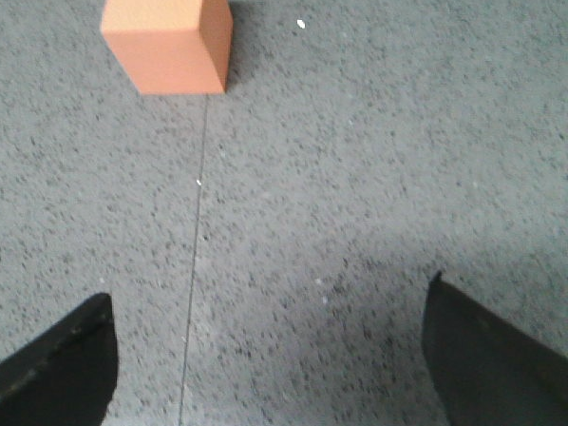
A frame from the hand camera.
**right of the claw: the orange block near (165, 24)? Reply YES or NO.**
NO

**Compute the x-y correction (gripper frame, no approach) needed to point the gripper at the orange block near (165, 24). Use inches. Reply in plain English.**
Move the gripper 2.3 in left and 2.6 in up.

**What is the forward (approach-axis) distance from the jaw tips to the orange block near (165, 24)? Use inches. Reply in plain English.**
I'd say 7.3 in.

